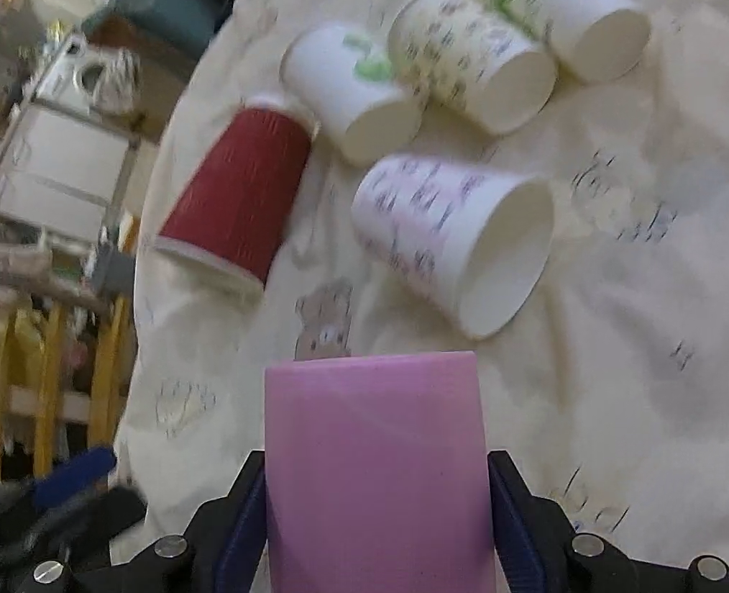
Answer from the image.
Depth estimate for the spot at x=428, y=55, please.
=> It's about 20.1 cm away.
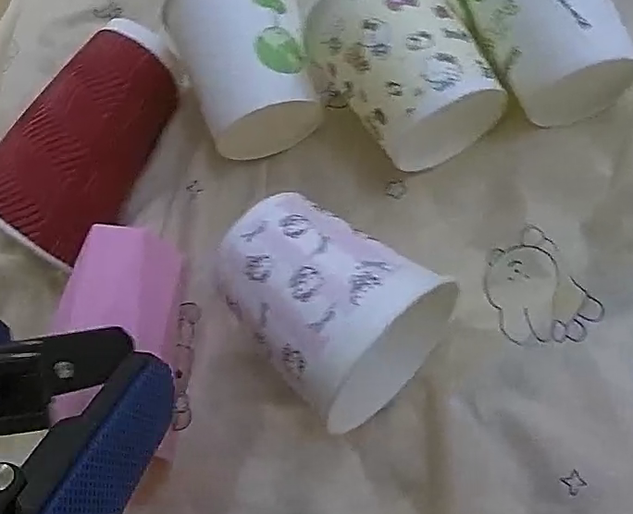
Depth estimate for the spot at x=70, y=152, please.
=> It's about 25.9 cm away.
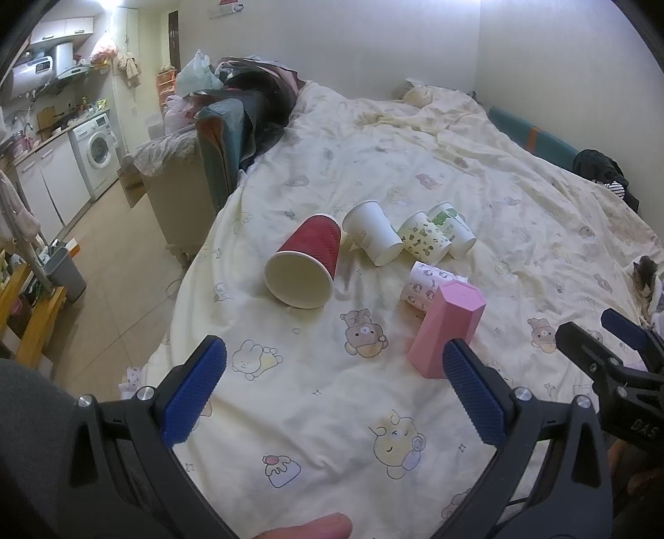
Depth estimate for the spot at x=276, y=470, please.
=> It's about 14.6 cm away.
